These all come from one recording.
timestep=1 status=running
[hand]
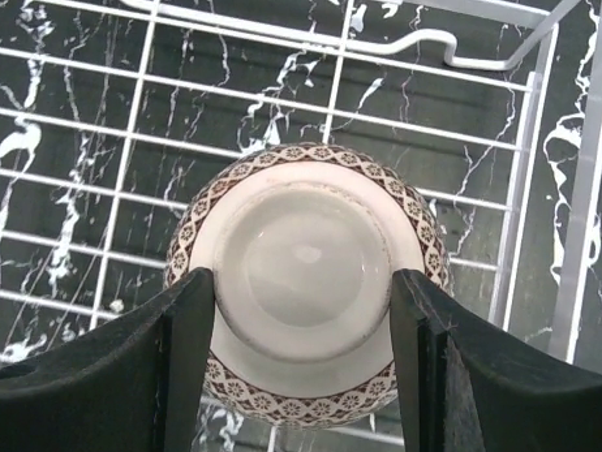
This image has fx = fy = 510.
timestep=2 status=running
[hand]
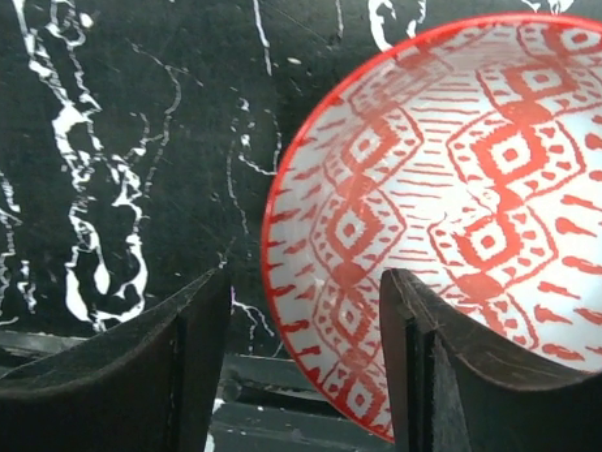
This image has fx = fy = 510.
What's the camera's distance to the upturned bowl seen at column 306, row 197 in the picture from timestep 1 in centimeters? 15.5
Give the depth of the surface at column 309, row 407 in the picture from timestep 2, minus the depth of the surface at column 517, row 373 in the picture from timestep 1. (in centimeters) 18.0
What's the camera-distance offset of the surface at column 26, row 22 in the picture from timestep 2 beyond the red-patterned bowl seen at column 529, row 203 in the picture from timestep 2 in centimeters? 4.4
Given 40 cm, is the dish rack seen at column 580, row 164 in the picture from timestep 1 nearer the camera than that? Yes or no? yes
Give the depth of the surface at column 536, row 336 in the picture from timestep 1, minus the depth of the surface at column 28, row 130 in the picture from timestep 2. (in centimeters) 3.6
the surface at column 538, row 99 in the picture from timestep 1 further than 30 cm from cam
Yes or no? no
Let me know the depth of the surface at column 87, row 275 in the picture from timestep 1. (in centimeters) 27.2
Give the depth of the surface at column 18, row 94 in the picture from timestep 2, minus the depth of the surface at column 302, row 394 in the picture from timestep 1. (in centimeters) 4.9
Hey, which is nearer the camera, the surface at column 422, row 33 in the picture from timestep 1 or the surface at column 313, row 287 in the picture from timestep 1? surface at column 313, row 287 in the picture from timestep 1
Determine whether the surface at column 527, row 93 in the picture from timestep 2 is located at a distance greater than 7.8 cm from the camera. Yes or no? yes
